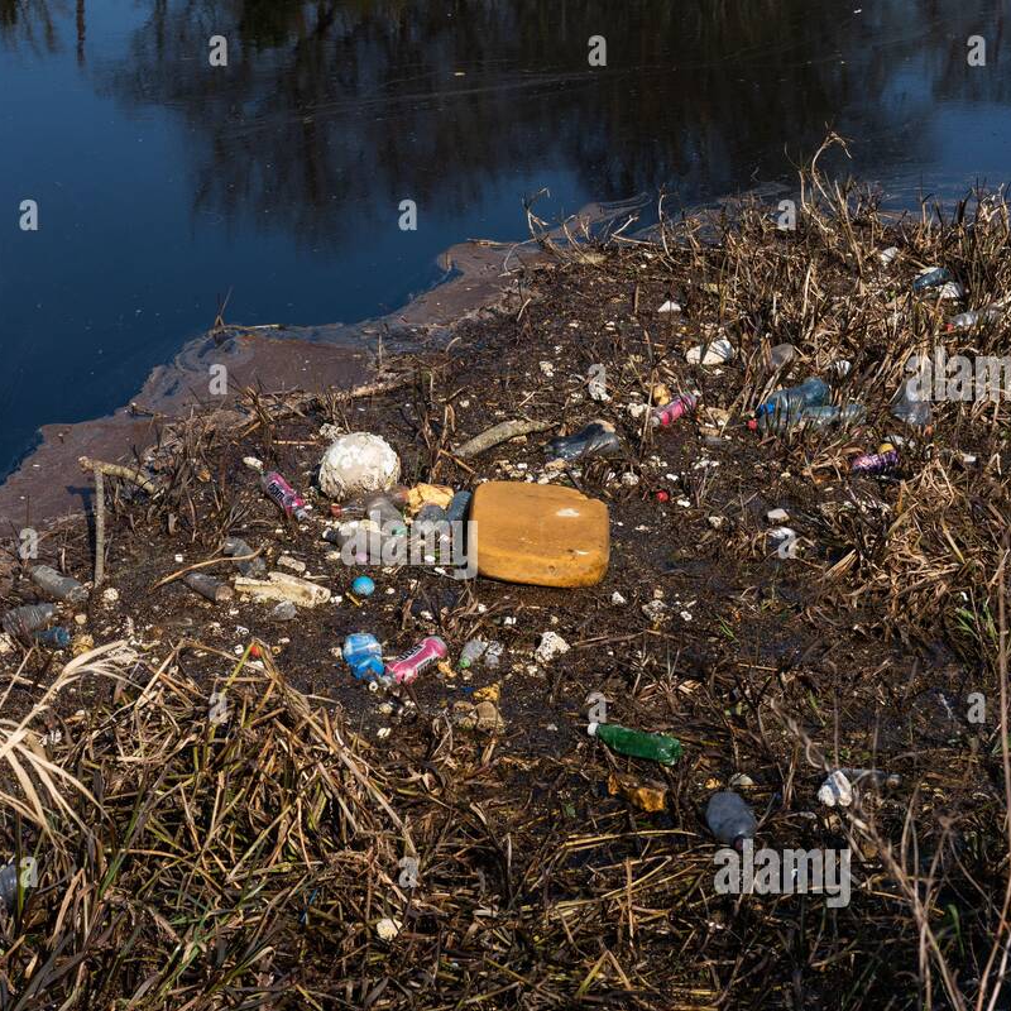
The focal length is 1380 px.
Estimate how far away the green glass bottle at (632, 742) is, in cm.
320.9
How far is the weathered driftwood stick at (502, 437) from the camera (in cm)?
448.4
